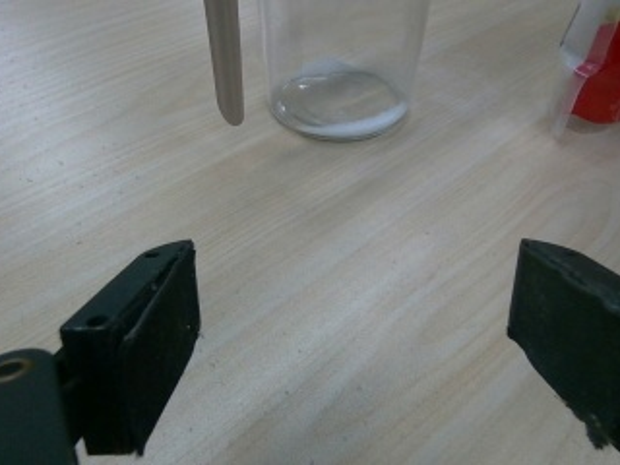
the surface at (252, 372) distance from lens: 14 centimeters.
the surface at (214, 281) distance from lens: 17 centimeters.
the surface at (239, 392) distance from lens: 14 centimeters.
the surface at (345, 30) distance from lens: 20 centimeters.
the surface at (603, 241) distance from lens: 18 centimeters.
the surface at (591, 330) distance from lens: 7 centimeters.
